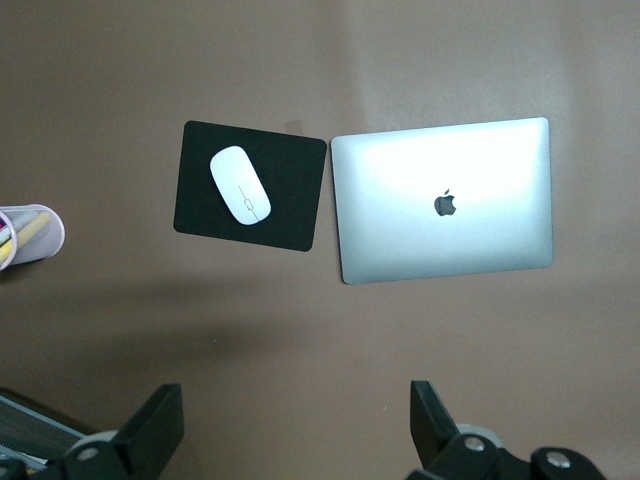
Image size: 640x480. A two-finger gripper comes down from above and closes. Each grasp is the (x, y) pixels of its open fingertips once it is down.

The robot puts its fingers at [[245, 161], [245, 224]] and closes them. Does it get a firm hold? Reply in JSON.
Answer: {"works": false, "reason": "finger_hits_object"}

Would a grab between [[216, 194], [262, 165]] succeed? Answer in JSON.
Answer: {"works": true}

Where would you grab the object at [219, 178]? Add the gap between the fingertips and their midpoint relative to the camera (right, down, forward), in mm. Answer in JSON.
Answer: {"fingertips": [[218, 197], [265, 173]], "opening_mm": 76, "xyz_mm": [-115, -83, 550]}

